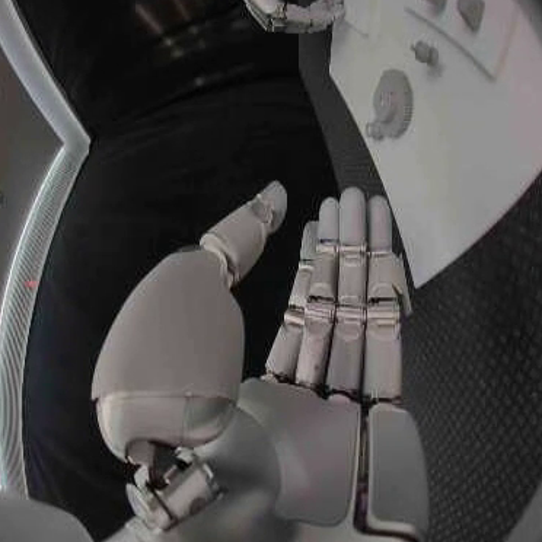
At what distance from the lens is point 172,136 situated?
112.0 cm

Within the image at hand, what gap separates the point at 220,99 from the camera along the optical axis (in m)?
1.257

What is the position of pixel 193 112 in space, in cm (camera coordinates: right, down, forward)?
(-56.8, -95.1, 121.0)

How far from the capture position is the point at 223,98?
126.4 centimetres

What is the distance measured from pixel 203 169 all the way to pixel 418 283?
3.518 feet

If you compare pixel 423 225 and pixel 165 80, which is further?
pixel 165 80

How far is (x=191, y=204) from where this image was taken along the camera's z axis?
90.5cm

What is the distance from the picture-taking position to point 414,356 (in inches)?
7.71

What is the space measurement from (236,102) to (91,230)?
4.008 ft

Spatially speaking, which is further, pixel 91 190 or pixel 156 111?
pixel 156 111

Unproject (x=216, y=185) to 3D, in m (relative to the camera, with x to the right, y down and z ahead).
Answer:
(-0.277, -0.351, 0.943)

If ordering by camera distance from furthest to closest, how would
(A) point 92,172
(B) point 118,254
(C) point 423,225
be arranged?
(A) point 92,172 > (B) point 118,254 > (C) point 423,225

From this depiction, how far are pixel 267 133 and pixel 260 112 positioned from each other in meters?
0.215

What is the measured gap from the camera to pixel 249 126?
1.119m

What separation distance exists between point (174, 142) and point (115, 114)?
2.551ft

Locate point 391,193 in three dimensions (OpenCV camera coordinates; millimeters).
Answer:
(155, -78, 219)

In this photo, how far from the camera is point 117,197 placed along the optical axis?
942 mm

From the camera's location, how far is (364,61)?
0.198 meters

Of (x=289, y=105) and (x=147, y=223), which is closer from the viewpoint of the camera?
(x=147, y=223)

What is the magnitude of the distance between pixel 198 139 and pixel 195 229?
1.919ft

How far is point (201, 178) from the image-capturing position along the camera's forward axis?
96.5 cm

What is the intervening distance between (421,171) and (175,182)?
3.606ft

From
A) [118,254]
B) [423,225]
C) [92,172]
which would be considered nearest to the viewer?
[423,225]
